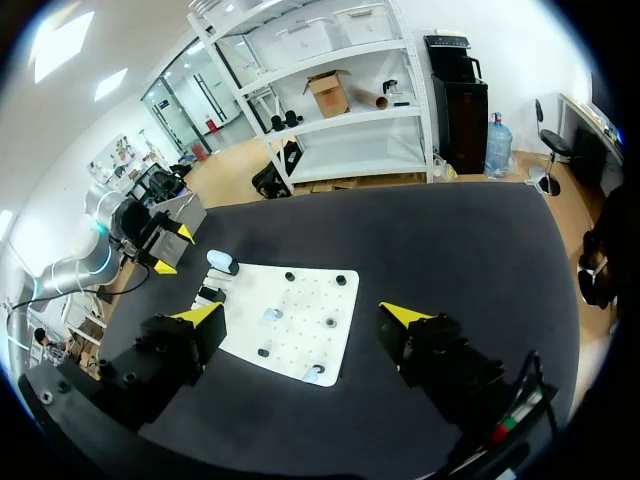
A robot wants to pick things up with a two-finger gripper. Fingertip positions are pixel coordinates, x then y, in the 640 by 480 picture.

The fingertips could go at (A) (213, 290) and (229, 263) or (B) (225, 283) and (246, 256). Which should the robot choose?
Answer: B

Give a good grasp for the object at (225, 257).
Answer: [[220, 276], [232, 255]]

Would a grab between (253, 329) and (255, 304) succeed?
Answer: No

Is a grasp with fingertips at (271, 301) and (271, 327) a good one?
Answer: Yes

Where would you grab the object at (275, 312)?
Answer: [[273, 324], [274, 304]]

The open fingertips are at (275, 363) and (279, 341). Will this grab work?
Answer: No

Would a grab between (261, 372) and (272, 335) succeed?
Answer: Yes

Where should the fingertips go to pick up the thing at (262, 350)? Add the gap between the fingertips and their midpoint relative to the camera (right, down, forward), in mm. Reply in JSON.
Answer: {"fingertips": [[263, 364], [268, 343]], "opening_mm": 32, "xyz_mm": [-56, 162, 248]}

